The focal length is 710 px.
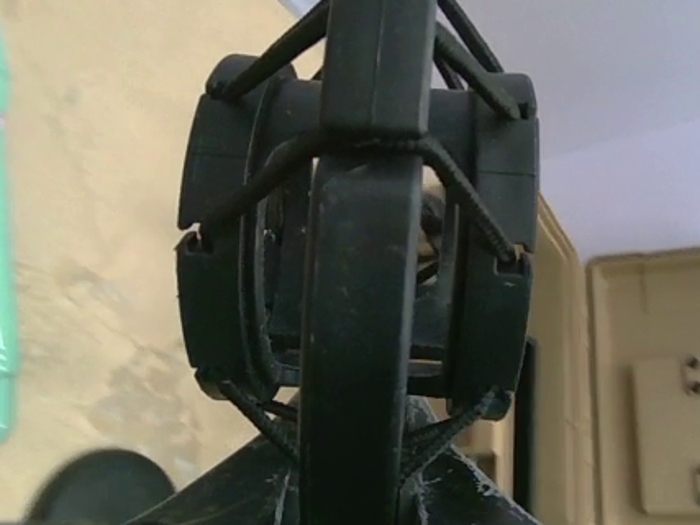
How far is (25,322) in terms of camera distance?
423 millimetres

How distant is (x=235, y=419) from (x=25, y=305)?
0.189 metres

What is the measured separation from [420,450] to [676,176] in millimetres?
961

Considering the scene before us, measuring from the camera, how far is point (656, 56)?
825 mm

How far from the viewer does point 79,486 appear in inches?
16.46

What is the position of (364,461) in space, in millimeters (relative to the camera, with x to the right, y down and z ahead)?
(2, 21, 75)

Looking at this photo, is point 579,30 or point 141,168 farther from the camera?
point 579,30

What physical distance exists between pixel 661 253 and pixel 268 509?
843 mm

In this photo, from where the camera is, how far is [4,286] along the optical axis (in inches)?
15.02

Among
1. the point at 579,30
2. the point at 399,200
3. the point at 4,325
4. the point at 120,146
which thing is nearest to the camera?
the point at 399,200

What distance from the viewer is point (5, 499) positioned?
393 millimetres

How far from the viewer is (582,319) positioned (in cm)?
82.6

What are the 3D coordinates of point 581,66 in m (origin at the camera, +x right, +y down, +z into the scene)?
(0.285, -0.241, 0.849)

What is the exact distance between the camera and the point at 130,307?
49.0 cm

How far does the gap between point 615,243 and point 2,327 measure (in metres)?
0.806

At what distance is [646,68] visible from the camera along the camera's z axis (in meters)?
0.848

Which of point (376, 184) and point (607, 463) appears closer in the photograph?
point (376, 184)

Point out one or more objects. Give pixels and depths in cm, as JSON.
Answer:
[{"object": "shock mount", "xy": [354, 204], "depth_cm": 7.1}]
